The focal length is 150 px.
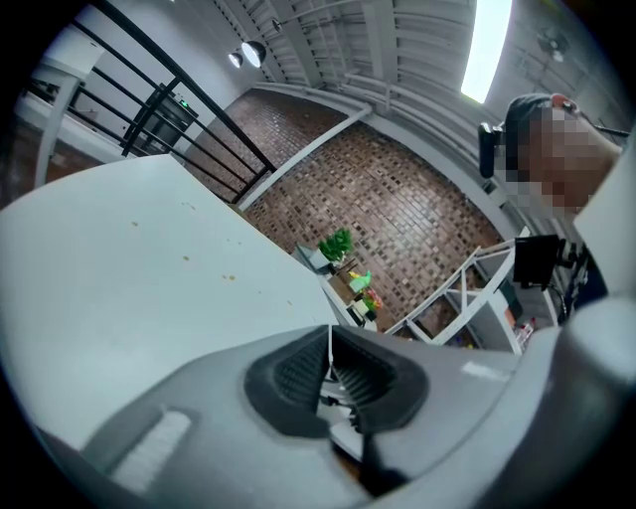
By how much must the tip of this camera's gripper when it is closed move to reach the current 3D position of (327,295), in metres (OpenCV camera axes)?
(0.014, 0.189, 0.669)

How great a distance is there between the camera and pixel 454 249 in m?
1.11

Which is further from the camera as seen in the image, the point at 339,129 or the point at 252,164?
the point at 252,164

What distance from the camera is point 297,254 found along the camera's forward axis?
87.9 centimetres

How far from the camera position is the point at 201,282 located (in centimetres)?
19.9

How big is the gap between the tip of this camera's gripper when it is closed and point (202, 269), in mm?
242

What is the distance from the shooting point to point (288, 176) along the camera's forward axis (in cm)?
178.3

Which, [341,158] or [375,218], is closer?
[375,218]

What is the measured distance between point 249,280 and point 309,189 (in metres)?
1.55

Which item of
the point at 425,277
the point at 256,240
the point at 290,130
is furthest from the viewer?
the point at 290,130

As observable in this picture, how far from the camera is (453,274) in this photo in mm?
1031

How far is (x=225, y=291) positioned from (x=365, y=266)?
48.77 inches

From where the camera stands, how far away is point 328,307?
59.0cm

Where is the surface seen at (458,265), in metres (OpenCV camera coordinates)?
(1.215, 0.138, 1.067)

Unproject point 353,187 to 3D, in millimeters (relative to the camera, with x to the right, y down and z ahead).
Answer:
(321, -679, 1514)

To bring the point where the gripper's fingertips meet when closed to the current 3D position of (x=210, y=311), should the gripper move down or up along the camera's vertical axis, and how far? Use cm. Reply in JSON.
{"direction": "down", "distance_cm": 3.7}

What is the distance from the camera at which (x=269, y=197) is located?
179.7cm

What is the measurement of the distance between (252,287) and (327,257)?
0.54 m

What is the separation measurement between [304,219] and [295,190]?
41.7 cm

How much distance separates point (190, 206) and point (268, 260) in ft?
0.88

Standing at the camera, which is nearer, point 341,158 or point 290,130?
point 341,158

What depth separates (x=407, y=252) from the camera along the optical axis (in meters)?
1.25

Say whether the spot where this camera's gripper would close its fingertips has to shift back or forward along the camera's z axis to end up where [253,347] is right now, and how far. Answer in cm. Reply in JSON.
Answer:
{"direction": "back", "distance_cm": 4.5}

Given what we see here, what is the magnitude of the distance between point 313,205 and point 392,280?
1.11m

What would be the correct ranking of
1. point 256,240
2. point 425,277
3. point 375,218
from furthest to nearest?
point 375,218, point 425,277, point 256,240

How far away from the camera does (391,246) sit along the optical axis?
4.273 feet

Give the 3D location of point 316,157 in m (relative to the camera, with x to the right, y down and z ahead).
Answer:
(-0.086, -1.189, 1.724)
